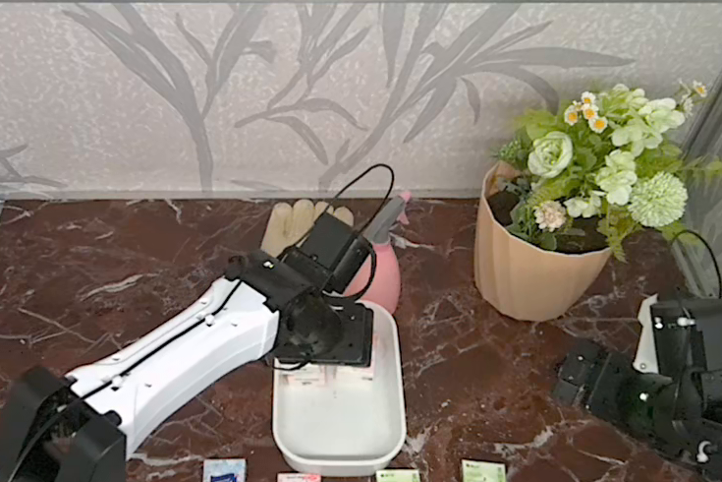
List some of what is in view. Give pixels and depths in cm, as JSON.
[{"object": "terracotta pot with flowers", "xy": [577, 182], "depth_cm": 87.5}]
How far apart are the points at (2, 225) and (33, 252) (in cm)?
9.0
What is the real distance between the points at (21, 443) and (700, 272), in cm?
110.1
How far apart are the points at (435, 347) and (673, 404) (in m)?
0.460
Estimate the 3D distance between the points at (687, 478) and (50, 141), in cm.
104.7
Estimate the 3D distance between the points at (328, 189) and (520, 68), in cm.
37.1
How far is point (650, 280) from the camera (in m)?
1.122
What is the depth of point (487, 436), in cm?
95.3
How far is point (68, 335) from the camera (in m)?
1.060
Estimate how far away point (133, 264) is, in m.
1.141
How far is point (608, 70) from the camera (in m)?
1.097
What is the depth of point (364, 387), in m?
0.996
